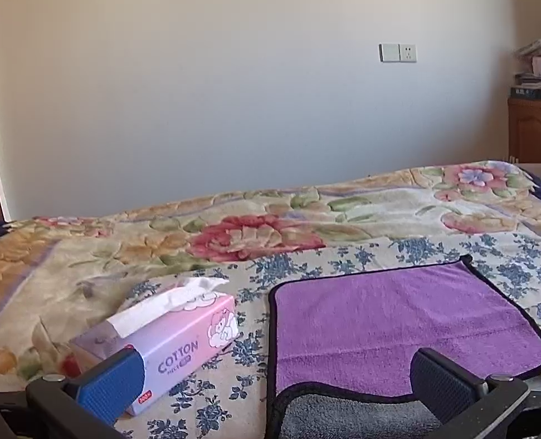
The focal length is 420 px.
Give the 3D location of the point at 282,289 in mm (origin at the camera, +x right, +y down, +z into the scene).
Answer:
(16, 93, 548)

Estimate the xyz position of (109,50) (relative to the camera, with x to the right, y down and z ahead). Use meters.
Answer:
(-0.706, -0.758, 1.628)

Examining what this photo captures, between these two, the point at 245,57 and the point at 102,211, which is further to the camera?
the point at 102,211

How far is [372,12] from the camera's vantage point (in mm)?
1646

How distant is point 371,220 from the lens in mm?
872

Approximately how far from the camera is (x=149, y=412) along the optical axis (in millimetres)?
334

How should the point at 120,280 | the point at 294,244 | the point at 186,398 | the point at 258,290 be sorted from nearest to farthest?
1. the point at 186,398
2. the point at 258,290
3. the point at 120,280
4. the point at 294,244

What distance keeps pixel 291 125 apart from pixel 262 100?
0.545 feet

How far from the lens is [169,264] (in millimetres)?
738

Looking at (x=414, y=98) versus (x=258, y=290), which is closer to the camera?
(x=258, y=290)

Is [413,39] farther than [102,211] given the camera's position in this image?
No

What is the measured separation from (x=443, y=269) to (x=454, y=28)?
5.284 ft

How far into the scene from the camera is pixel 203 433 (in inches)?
11.94

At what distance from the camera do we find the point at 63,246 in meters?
0.824

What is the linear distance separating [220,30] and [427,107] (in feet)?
3.245

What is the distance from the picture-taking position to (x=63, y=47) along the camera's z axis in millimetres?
1600

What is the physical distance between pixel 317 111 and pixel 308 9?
46.4cm

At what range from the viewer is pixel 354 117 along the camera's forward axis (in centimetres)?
178.8

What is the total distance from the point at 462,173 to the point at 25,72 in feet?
6.074

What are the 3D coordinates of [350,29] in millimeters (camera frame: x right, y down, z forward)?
(345, -842, 1669)

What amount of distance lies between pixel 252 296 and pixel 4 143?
1789 millimetres

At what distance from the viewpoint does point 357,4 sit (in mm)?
1633

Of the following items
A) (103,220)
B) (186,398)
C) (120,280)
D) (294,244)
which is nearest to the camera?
(186,398)
